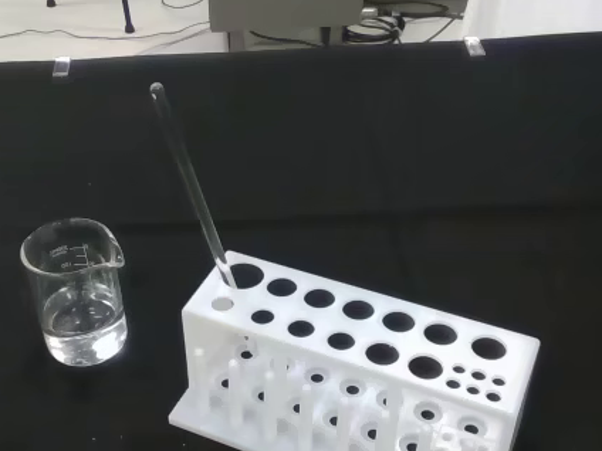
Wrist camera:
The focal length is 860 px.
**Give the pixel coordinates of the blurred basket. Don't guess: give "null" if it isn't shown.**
null

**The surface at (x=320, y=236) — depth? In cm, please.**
79.4cm

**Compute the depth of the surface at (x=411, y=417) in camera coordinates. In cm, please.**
55.5cm

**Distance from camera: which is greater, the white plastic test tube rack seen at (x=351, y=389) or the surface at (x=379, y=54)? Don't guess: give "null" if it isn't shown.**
the surface at (x=379, y=54)

